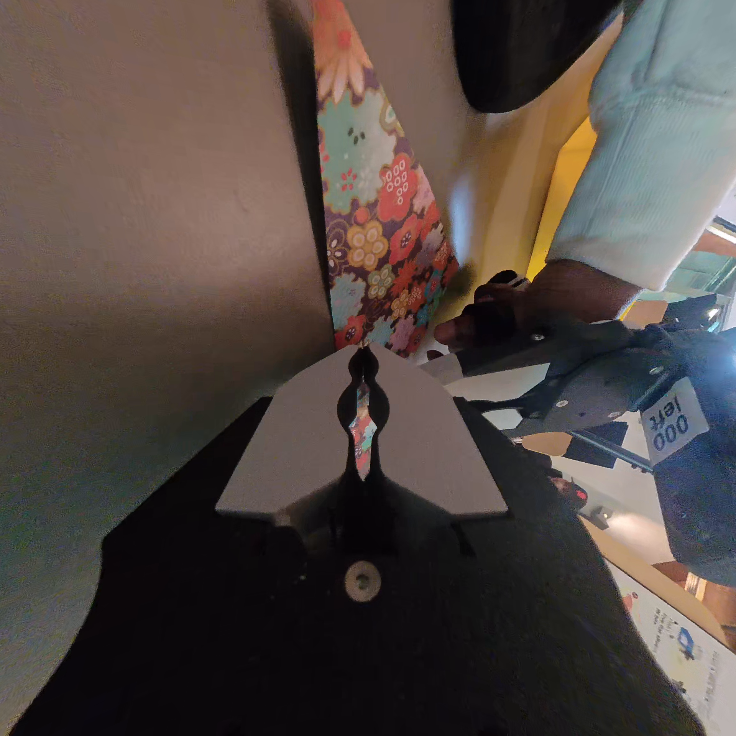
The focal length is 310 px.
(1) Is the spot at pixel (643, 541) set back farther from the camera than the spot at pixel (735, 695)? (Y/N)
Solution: Y
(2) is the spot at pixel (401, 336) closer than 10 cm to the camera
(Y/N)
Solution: N
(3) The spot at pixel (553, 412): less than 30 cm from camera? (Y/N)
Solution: Y
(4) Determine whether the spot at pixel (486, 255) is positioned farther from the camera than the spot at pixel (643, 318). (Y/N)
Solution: N
